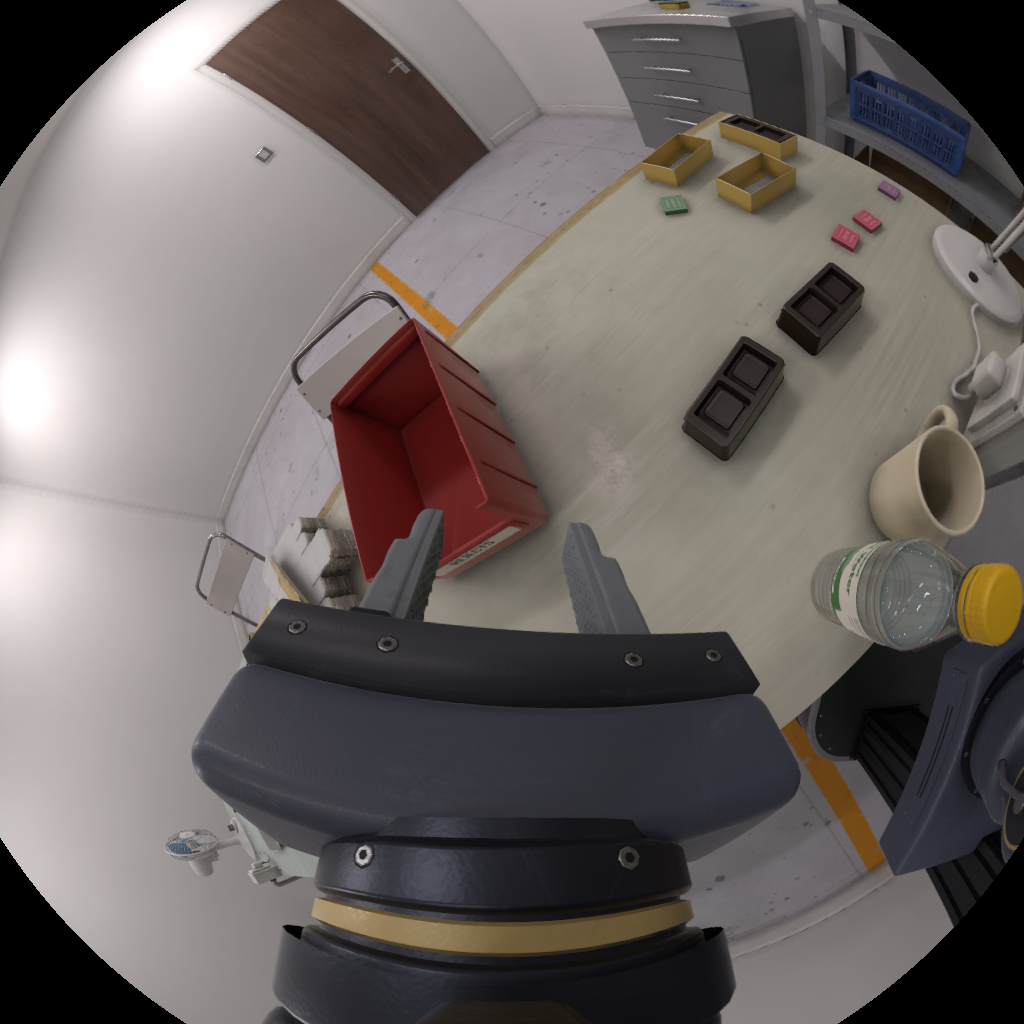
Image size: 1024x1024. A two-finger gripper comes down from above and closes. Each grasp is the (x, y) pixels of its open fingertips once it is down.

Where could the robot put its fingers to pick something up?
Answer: [[802, 280], [851, 337]]

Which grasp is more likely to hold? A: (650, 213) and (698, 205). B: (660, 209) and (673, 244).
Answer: A

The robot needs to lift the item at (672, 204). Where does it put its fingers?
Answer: [[654, 209], [692, 204]]

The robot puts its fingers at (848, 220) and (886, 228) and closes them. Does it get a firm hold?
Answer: Yes

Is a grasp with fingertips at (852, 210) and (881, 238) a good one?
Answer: Yes

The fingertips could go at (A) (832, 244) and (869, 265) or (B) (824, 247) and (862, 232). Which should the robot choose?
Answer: B

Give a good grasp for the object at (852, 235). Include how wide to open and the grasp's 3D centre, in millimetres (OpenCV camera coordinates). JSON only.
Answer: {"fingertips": [[827, 229], [863, 249]], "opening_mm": 54, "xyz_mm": [407, -332, 218]}

